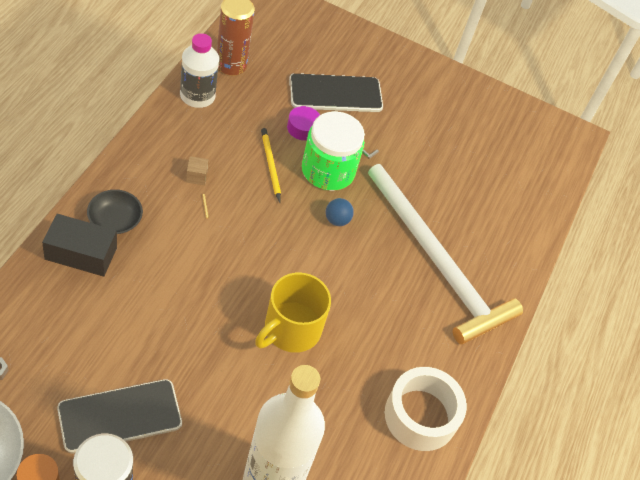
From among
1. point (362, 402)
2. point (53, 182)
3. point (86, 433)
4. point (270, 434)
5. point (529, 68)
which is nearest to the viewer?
point (270, 434)

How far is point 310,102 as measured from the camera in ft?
5.29

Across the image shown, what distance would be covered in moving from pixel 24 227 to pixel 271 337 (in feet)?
3.44

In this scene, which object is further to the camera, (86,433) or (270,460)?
(86,433)

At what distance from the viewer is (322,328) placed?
1.34 meters

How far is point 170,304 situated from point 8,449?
293 mm

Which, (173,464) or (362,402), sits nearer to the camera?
(173,464)

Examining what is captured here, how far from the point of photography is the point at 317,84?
5.372 ft

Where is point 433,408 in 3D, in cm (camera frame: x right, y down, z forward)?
(15.6, 23.2, 133.8)

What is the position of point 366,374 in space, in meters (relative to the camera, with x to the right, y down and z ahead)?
(0.065, 0.187, 1.352)

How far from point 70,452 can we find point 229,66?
0.69 metres

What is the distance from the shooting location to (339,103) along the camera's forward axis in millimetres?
1621

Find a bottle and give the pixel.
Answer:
[287,431]

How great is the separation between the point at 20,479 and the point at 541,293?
792 mm

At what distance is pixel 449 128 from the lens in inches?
64.52

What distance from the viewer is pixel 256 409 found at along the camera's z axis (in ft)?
4.25

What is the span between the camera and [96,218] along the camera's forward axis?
141.9 cm

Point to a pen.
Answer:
(271,164)

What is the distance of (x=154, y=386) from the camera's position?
1.28 metres
